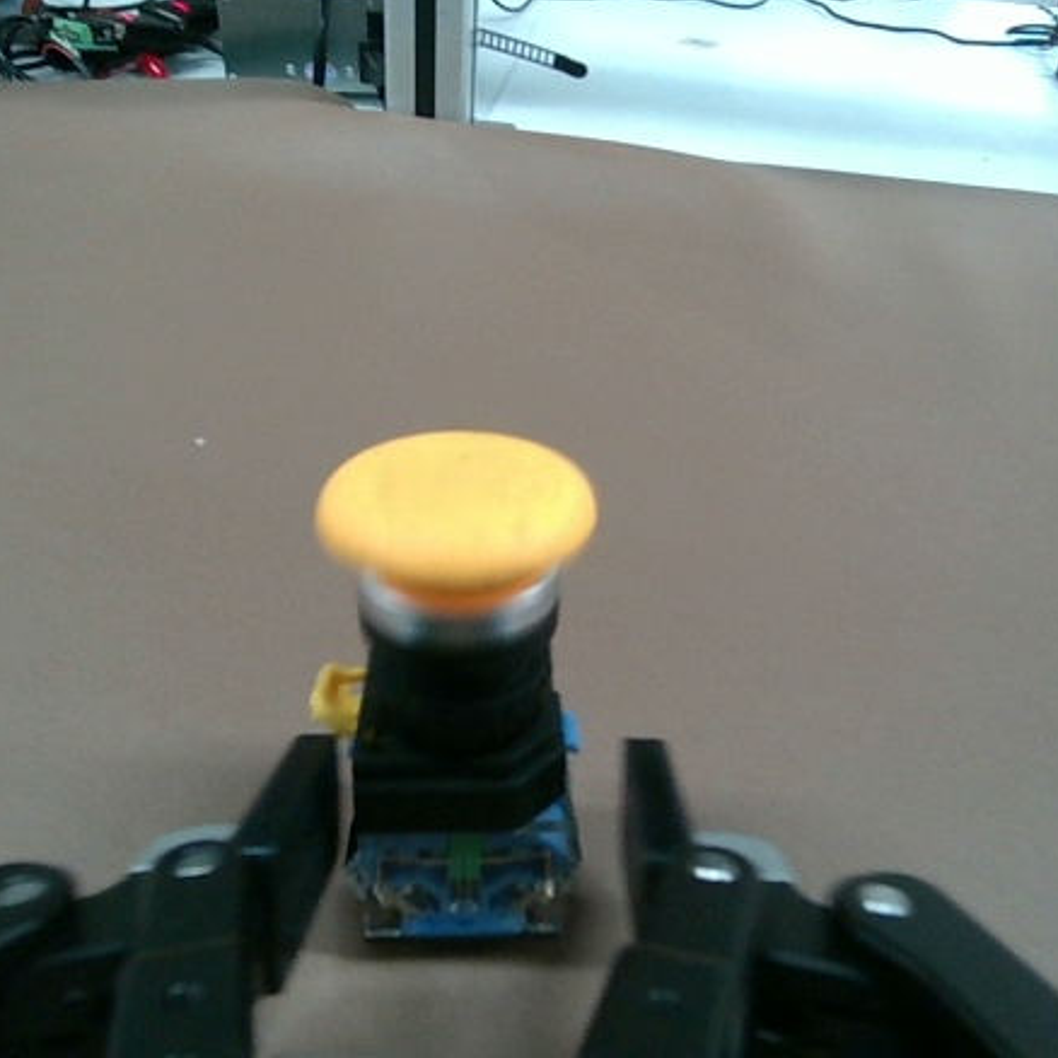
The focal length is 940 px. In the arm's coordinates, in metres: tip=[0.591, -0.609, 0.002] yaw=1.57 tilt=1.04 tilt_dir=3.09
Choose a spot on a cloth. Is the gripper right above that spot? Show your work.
Cloth: pixel (822, 503)
Where the gripper would land: (480, 842)
Offset right in the image ≈ 0.090 m
Offset up in the image ≈ 0.110 m
Image right, in the arm's axes = (cos(yaw), sin(yaw)) = (cos(1.57), sin(1.57)) = (0.001, 1.000)
Image up, in the arm's axes = (-sin(yaw), cos(yaw)) = (-1.000, 0.001)
Move = offset right × image right + offset up × image up = 0.090 × (0.001, 1.000) + 0.110 × (-1.000, 0.001) = (-0.110, 0.090) m
Target = tip + move = (0.591, -0.609) + (-0.110, 0.090) = (0.481, -0.519) m
Length of the move = √((-0.110)² + 0.090²) = 0.142 m
Lined up (within 0.02 m)? 0.142 ≥ 0.02, so no
